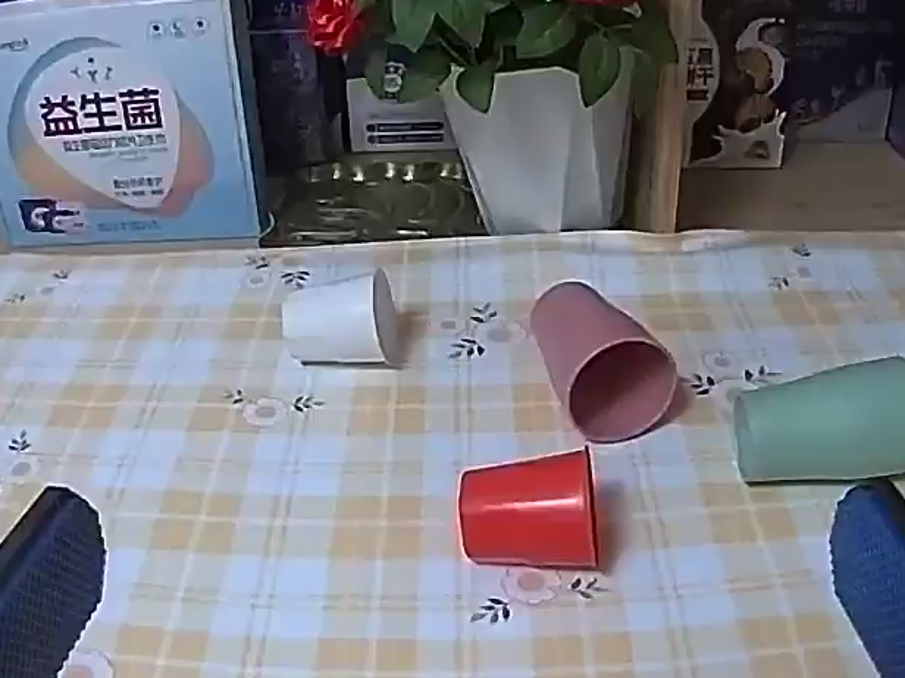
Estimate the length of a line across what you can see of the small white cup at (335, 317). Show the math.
True size ≈ 7.8 cm
Edge pixels: (282, 317), (397, 317)
Size in pixels = 397 − 282 = 115 px
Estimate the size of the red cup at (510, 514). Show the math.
True size ≈ 6.8 cm
Edge pixels: (458, 519), (593, 508)
Size in pixels = √((593 − 458)² + (519 − 508)²) = 135 px
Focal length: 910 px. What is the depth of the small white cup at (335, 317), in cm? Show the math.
Depth = focal length × true size ÷ size in pixels = 910 × 7.8 ÷ 115 = 61.7 cm
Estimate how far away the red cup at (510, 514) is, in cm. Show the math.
Depth = focal length × true size ÷ size in pixels = 910 × 6.8 ÷ 135 = 45.8 cm
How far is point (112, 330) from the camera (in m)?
0.66
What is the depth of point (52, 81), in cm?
76.0
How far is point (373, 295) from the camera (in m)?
0.59
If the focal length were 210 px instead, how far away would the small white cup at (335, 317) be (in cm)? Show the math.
Depth = focal length × true size ÷ size in pixels = 210 × 7.8 ÷ 115 = 14.2 cm
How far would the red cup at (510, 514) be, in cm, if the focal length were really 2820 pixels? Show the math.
Depth = focal length × true size ÷ size in pixels = 2820 × 6.8 ÷ 135 = 142.0 cm
